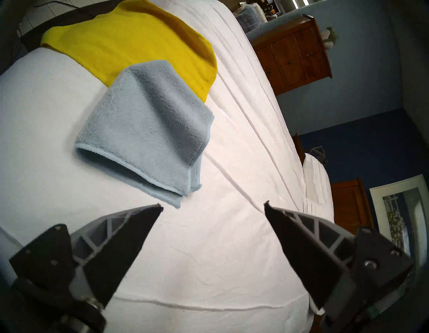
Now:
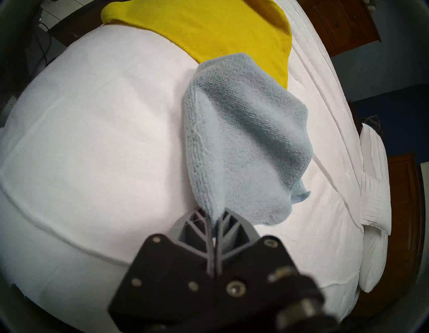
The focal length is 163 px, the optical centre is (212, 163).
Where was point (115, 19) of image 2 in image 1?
[46, 43]
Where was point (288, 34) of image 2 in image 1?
[213, 66]
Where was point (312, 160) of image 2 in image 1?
[225, 179]
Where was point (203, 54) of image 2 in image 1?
[105, 75]
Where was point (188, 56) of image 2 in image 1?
[90, 74]
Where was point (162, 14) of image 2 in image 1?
[83, 40]
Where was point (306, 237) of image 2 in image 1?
[209, 252]
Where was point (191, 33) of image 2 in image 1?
[100, 57]
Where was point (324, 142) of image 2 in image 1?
[245, 165]
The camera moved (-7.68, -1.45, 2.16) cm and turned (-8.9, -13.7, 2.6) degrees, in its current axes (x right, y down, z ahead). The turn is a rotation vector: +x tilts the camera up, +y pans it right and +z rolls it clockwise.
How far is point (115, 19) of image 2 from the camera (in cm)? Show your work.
Match in image 1: (46, 43)
Lens distortion: too large to triangulate
Depth by eye: about 12.9 cm
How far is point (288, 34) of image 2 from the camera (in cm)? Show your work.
Match in image 1: (213, 66)
Lens distortion: too large to triangulate
Depth by eye: about 27.4 cm
